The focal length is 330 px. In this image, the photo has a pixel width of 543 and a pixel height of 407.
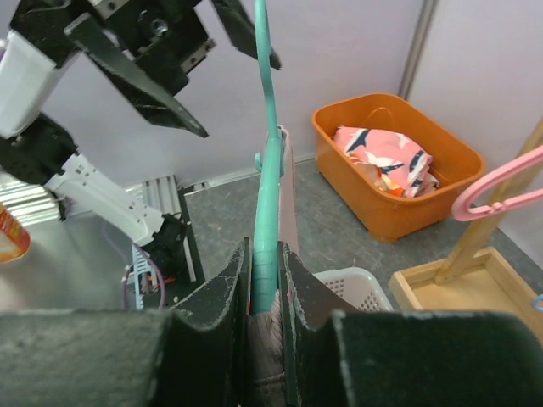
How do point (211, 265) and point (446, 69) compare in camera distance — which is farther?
point (446, 69)

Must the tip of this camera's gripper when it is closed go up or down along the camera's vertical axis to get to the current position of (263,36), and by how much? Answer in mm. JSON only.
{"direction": "up", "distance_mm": 117}

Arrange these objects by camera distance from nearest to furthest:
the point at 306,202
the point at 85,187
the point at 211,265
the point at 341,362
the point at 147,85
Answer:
the point at 341,362, the point at 147,85, the point at 85,187, the point at 211,265, the point at 306,202

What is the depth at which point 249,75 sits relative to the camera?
822 mm

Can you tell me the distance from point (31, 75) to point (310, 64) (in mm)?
638

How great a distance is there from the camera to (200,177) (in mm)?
995

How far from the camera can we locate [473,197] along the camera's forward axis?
0.325 meters

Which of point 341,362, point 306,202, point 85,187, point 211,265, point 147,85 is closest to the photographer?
point 341,362

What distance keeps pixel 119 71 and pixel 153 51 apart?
4.9 cm

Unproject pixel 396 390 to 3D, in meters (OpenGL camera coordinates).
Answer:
(0.012, -0.017, -0.030)

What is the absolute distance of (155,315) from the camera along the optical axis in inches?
1.39

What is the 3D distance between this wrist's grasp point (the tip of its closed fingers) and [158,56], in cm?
23.5

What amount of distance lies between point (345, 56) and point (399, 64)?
0.186 metres

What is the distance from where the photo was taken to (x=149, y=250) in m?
0.630

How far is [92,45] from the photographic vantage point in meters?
0.248

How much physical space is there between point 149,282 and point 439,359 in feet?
2.503

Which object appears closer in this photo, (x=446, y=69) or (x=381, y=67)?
(x=446, y=69)

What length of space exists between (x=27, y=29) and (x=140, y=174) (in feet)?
1.955

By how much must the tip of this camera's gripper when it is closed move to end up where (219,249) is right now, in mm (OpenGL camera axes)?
(-117, -86, -632)

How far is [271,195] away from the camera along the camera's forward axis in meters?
0.160

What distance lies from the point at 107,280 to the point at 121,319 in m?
0.796

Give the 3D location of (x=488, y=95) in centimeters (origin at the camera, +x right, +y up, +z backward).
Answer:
(50.5, 25.2, -75.9)

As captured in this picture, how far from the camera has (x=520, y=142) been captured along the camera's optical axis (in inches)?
28.16

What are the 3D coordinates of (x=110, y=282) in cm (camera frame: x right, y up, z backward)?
(-35.2, -17.4, -72.8)

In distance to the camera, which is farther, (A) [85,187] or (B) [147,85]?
(A) [85,187]

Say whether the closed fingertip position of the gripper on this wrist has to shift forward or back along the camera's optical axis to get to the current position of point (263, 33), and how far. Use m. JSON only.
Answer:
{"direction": "forward", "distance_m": 0.039}

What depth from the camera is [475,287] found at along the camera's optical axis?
2.260 feet
